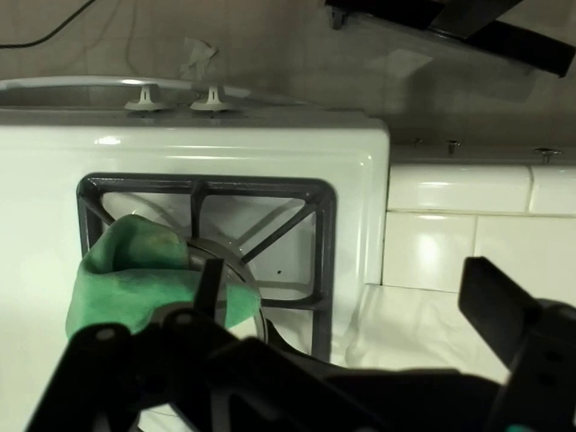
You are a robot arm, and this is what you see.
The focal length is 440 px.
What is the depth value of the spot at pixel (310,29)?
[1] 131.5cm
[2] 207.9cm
[1] 131.5cm

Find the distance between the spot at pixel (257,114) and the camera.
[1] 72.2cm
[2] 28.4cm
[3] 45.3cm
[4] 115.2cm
[3] 45.3cm

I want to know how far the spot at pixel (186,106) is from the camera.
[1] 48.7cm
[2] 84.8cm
[1] 48.7cm

